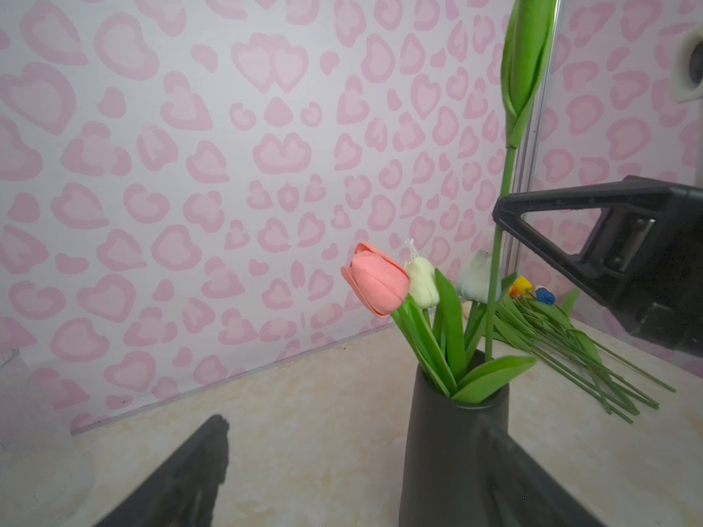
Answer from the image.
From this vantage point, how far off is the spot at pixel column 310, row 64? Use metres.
0.493 metres
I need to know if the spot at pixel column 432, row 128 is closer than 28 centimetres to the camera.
no
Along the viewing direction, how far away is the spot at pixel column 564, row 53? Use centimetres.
64.5 centimetres
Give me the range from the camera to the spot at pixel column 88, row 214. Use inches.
16.4 inches
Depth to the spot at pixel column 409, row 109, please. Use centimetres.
59.1 centimetres
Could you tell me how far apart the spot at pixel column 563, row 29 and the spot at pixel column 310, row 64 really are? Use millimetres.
567 millimetres
